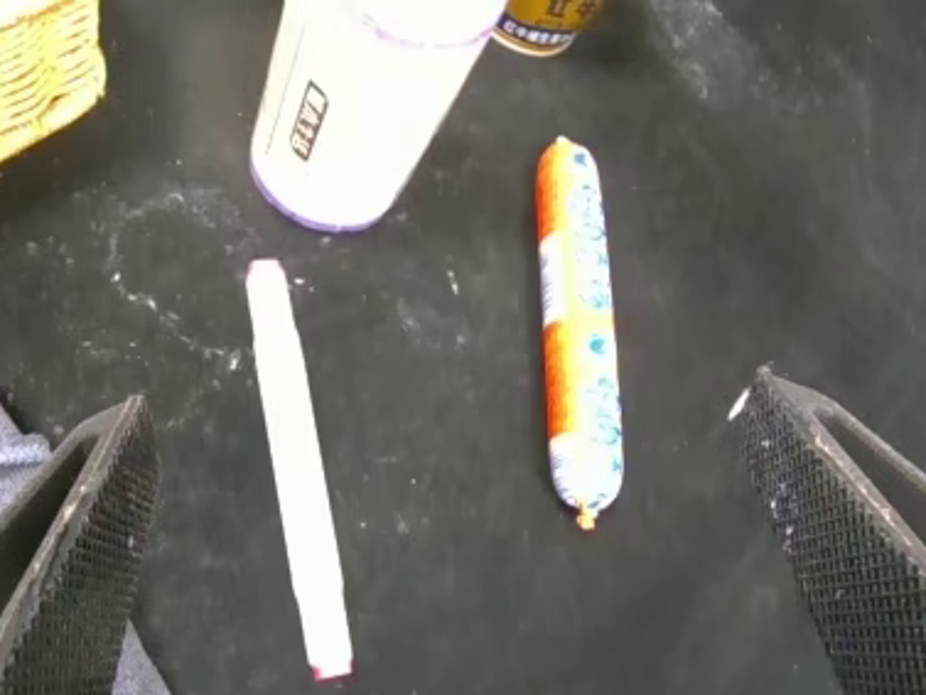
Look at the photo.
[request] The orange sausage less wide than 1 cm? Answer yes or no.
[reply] No.
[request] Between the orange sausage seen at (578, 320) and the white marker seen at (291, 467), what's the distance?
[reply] 13.1 cm.
